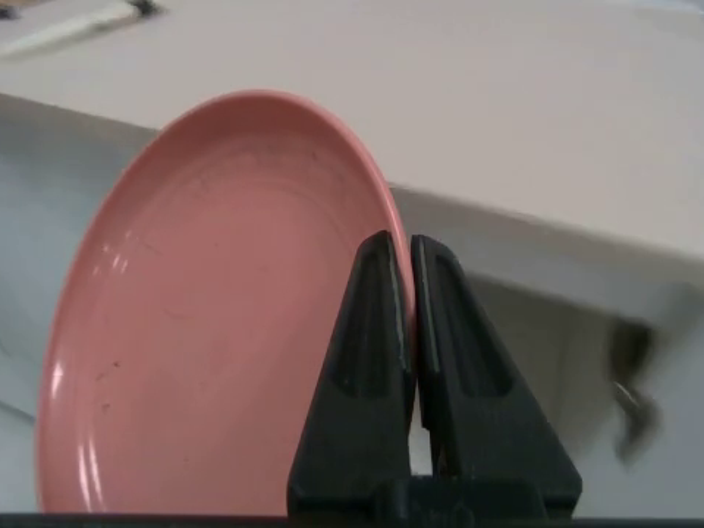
range to the plate located at <210, 294> (inches)	7.4
range to the surface at <238, 31> (inches)	21.1
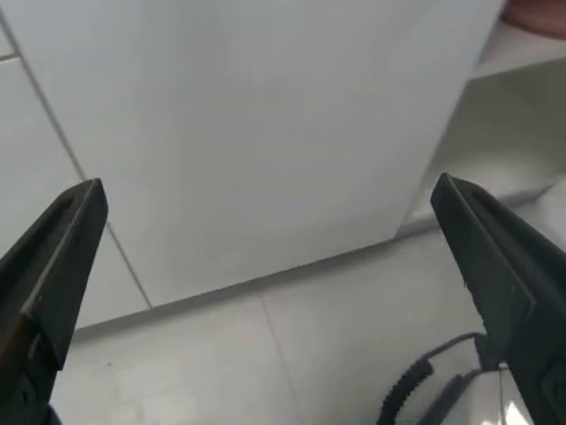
range to the surface at <535, 295> (inches)	3.6
range to the surface at <426, 141> (inches)	20.9
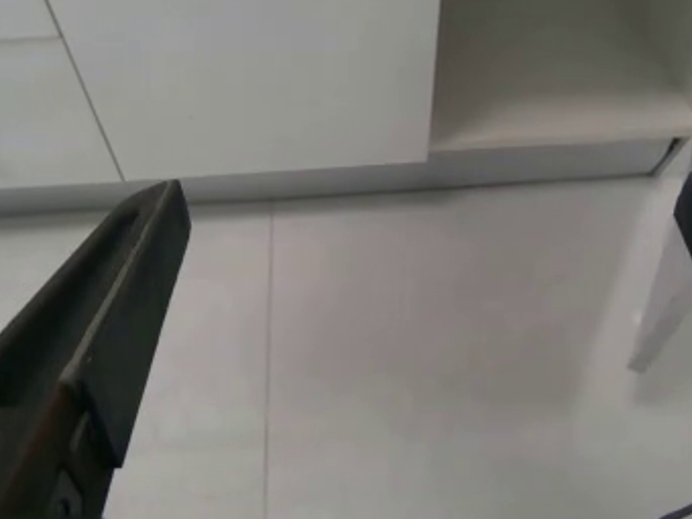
range to the surface at <526, 493> (inches)	28.0
range to the surface at <241, 401> (inches)	30.7
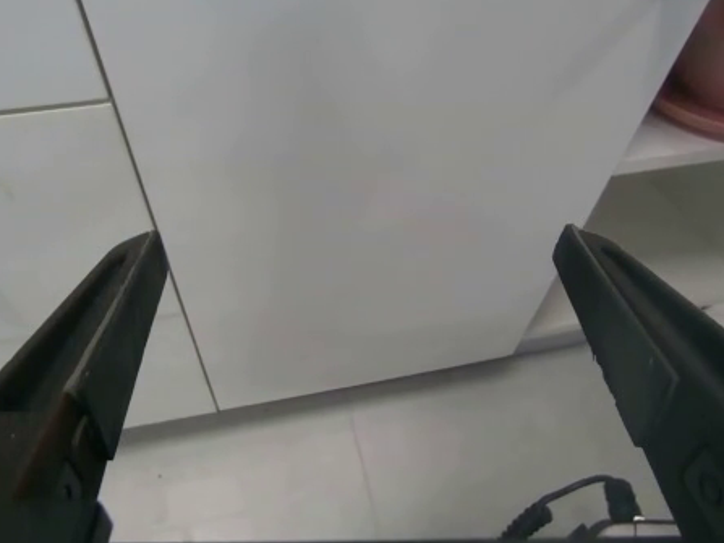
range to the surface at <562, 419> (inches)	30.6
range to the surface at <434, 386> (inches)	31.0
